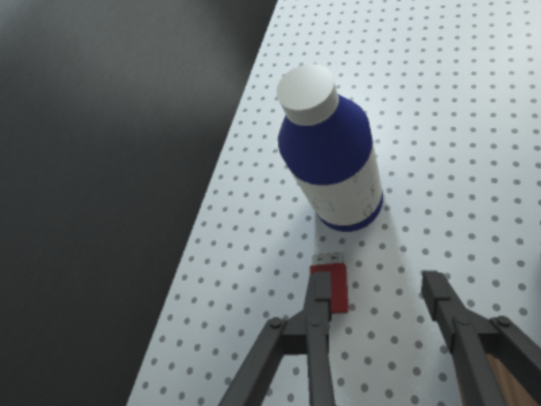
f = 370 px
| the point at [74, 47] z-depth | 51.6cm |
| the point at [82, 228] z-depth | 56.8cm |
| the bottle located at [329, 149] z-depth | 19.2cm |
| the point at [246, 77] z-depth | 92.5cm |
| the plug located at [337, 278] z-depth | 25.8cm |
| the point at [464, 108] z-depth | 28.8cm |
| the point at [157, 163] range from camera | 68.3cm |
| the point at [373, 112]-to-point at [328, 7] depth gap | 8.0cm |
